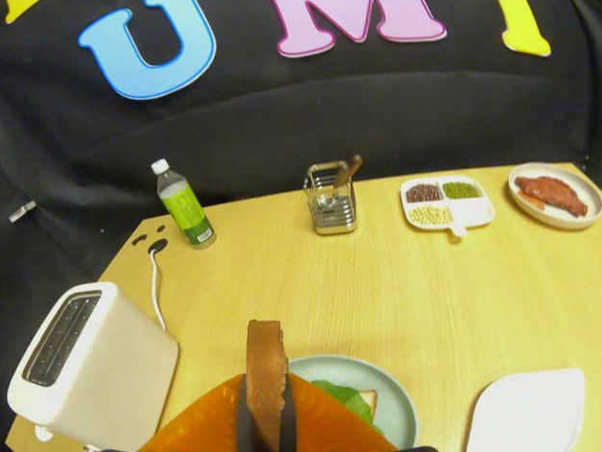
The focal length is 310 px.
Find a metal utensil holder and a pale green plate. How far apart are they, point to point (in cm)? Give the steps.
Metal utensil holder: at (330, 196), depth: about 50.4 cm
Pale green plate: at (395, 392), depth: about 28.2 cm
Difference across the image: about 27.9 cm
Depth difference = 50.4 - 28.2 = 22.2 cm
Distance = sqrt(difference across the image^2 + depth difference^2) = sqrt(27.9^2 + 22.2^2) = 35.7 cm
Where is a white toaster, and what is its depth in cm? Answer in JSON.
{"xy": [93, 368], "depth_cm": 25.9}
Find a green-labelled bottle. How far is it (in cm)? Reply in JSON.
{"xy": [186, 204], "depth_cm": 59.8}
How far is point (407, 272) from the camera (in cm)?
42.3
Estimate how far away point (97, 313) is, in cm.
29.7
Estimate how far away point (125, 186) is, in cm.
82.7
